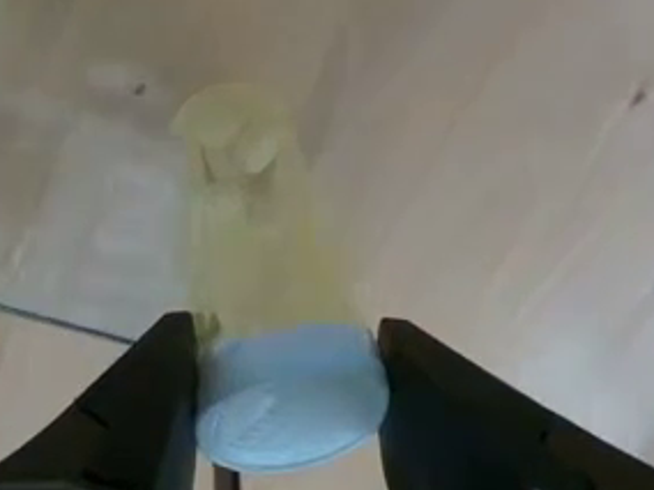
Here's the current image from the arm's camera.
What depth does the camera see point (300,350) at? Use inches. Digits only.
3.7
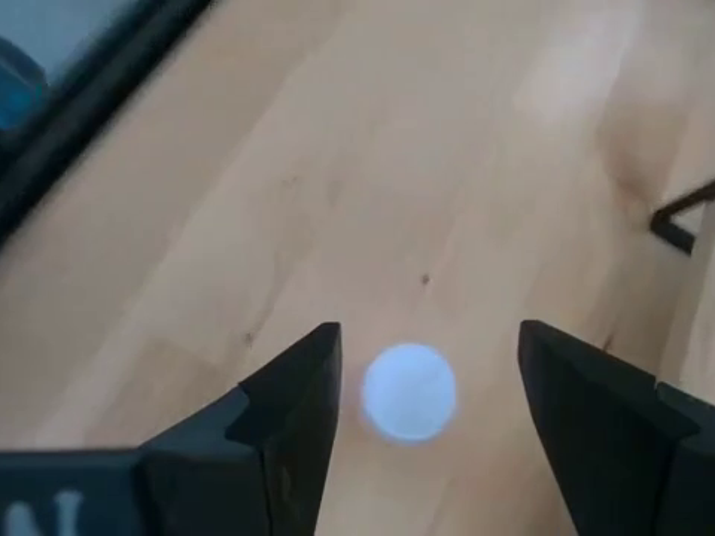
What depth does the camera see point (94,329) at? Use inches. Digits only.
7.3
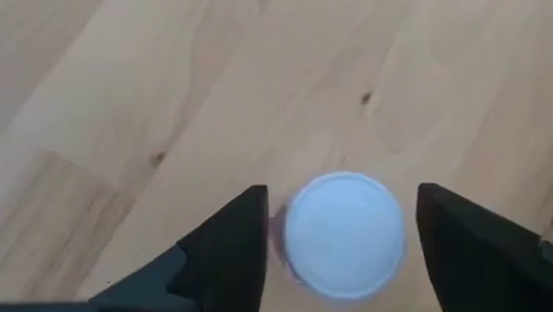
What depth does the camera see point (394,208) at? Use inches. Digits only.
3.6
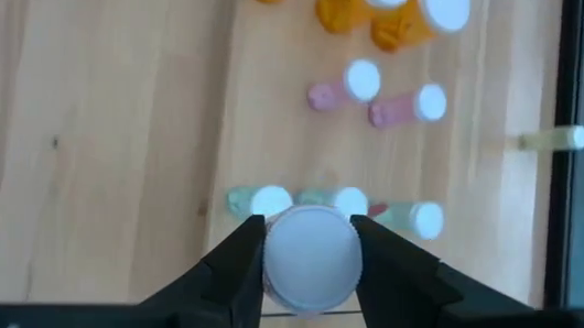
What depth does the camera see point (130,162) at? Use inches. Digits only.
10.7
